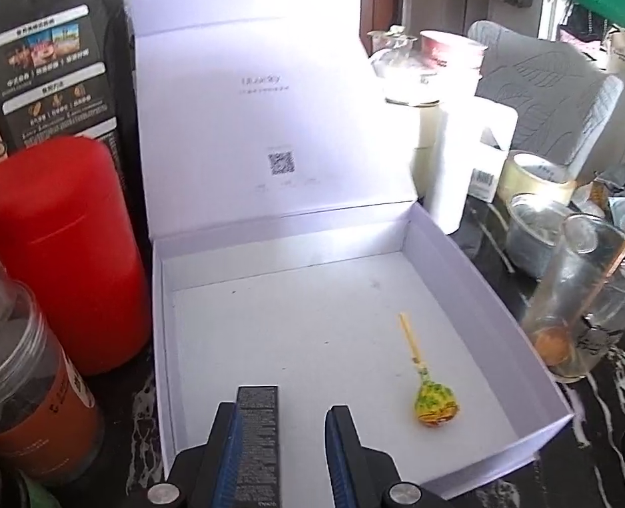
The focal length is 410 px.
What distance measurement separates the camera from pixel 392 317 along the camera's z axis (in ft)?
1.04

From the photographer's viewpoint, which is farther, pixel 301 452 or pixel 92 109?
pixel 92 109

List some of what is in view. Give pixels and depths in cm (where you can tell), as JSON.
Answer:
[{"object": "white cardboard box", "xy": [508, 328], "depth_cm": 24.7}, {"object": "slim black rectangular carton", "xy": [257, 459]}, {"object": "lollipop", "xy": [434, 405], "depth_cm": 23.1}, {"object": "glossy red cylindrical canister", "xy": [60, 253], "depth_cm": 19.6}]

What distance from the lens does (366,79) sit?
1.217 feet

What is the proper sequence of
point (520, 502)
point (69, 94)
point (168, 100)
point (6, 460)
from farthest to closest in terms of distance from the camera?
point (168, 100) > point (69, 94) > point (520, 502) > point (6, 460)

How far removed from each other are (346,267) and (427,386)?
142 millimetres

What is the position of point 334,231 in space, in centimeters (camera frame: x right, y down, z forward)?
(1.8, -1.9, 34.2)

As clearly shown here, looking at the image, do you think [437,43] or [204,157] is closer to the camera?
[204,157]

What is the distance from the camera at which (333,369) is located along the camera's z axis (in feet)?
0.91

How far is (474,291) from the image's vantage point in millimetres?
283

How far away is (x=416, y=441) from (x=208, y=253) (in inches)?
8.17

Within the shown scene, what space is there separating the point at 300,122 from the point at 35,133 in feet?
0.71

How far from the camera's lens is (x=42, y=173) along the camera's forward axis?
19.5cm

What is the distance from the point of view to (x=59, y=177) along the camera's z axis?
19.3cm

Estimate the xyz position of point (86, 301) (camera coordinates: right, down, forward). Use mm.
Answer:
(-137, 25, 220)

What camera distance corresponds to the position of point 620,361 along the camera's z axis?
0.29m

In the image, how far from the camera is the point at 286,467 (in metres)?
0.22
